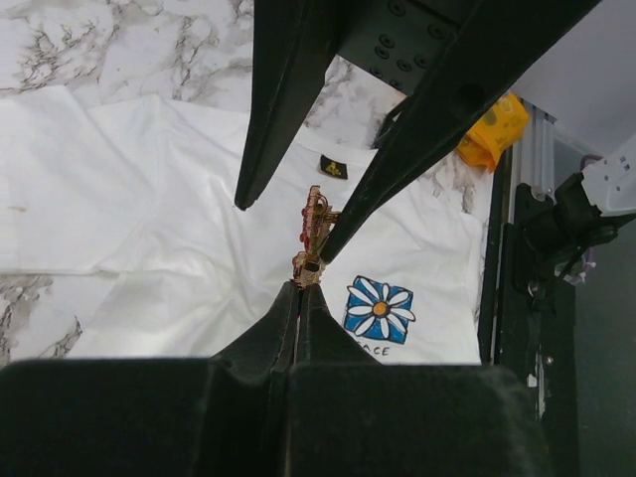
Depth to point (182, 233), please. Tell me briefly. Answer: 39.3 cm from the camera.
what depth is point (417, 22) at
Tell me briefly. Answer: 12.4 cm from the camera.
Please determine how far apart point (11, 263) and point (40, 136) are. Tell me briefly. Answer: Roughly 13.5 cm.
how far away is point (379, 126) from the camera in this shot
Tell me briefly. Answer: 58.0 cm, roughly.
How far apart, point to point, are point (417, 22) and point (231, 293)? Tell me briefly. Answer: Around 30.8 cm.
